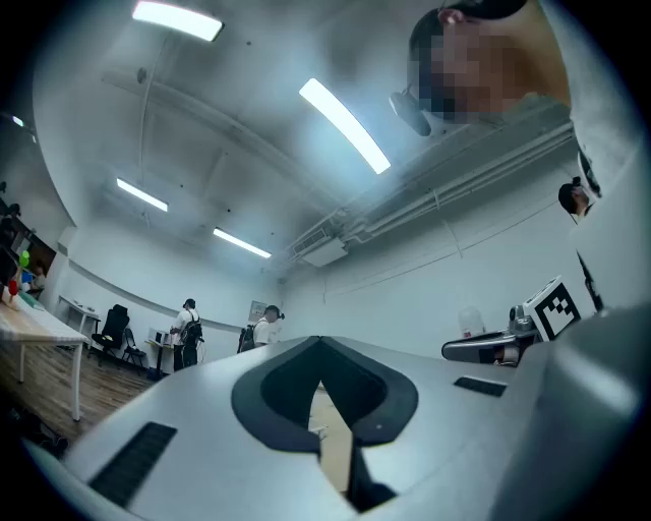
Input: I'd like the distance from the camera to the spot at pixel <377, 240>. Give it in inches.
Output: 116.7 inches
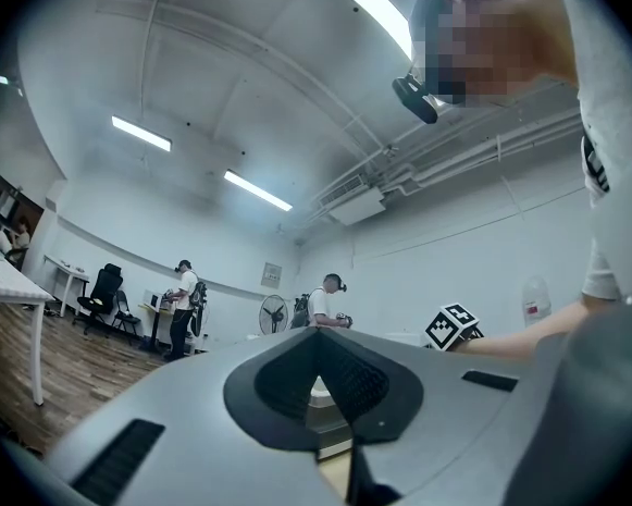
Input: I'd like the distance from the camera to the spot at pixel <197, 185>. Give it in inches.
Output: 114.4 inches
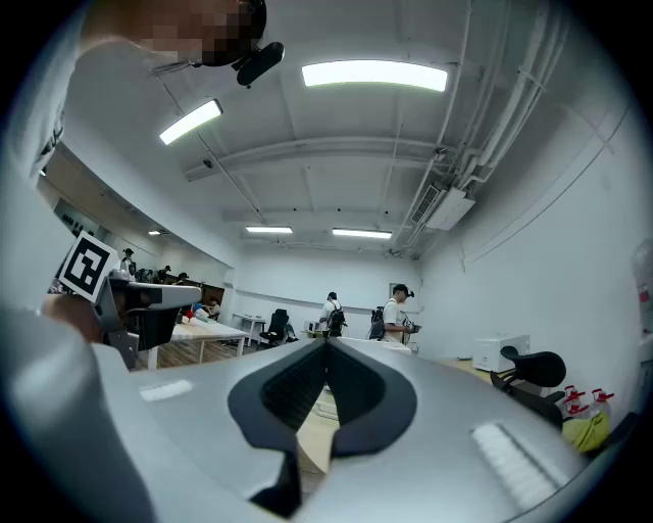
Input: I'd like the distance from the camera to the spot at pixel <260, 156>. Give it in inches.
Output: 92.8 inches
